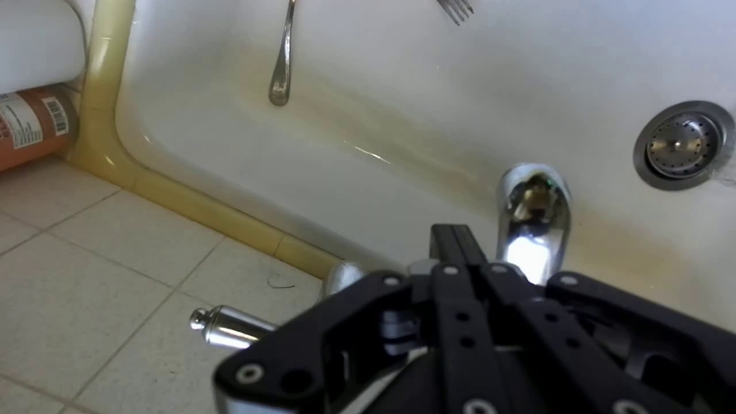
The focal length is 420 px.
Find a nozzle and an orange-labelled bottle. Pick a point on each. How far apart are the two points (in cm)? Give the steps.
Nozzle: pixel (534, 215), depth ≈ 17.0 cm
Orange-labelled bottle: pixel (37, 124), depth ≈ 35.0 cm
Offset in the image plane ≈ 35.1 cm
Depth offset = 35.0 − 17.0 = 18.0 cm
Straight-line distance = √(offset in the image plane² + depth offset²) = √(35.1² + 18.0²) = 39.4 cm
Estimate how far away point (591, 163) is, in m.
0.53
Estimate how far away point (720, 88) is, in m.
0.47
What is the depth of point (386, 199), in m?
0.52
